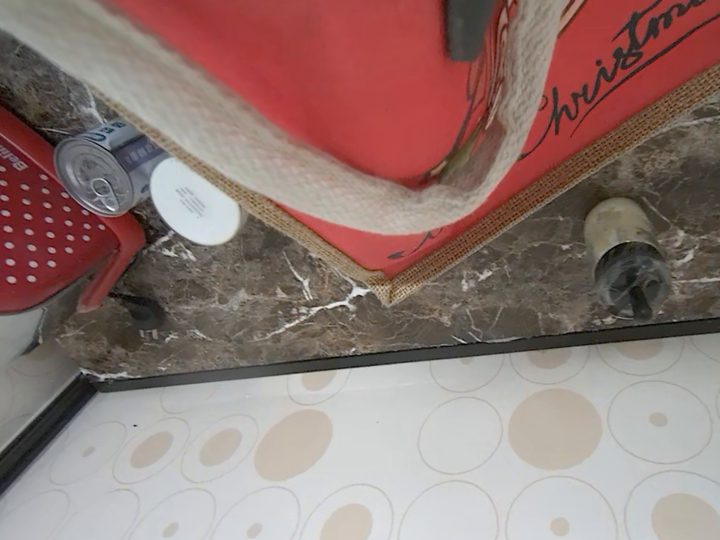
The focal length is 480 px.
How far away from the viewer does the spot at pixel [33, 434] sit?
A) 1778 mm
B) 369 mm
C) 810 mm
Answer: C)
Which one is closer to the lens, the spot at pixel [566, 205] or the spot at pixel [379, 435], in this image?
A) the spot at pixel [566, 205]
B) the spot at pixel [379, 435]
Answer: A)
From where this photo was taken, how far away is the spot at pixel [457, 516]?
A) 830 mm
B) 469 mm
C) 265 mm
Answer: B)
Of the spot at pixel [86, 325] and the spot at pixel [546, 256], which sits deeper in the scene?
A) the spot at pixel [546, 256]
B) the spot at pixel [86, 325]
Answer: B)
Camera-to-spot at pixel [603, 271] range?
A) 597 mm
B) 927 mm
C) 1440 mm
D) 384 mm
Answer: D)
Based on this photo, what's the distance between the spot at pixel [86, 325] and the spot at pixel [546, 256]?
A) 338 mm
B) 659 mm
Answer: B)
